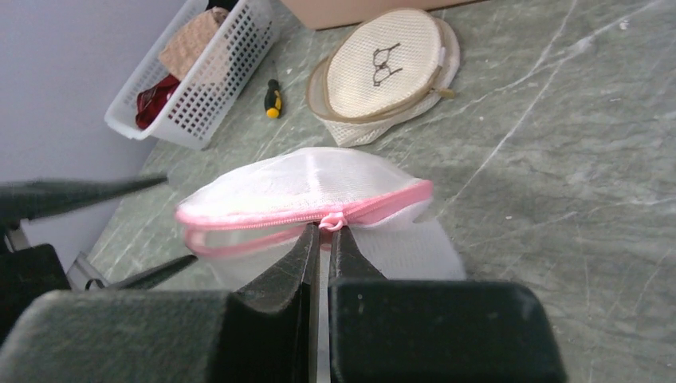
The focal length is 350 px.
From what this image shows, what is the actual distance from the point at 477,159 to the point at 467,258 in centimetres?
9.5

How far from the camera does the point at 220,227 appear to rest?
0.543 ft

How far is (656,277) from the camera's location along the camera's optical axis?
21.7 centimetres

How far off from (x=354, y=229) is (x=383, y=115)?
245 millimetres

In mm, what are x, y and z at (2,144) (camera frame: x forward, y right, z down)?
(578, -576, -76)

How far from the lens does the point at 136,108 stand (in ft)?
2.196

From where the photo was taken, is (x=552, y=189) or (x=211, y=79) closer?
(x=552, y=189)

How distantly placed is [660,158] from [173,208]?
0.612 meters

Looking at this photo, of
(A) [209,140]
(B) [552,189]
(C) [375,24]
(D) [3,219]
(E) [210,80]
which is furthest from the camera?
(A) [209,140]

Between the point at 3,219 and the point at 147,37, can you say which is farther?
the point at 147,37

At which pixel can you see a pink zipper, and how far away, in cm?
[263,217], 15.6 cm

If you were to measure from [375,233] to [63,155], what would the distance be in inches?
28.85

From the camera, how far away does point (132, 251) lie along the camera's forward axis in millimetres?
583

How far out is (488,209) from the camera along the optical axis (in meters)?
0.294

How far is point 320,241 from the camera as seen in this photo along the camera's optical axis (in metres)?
0.119

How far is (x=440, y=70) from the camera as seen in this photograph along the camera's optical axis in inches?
14.37

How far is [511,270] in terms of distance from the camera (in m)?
0.263

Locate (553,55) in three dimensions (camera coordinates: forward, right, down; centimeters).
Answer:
(32.6, 20.0, -12.8)
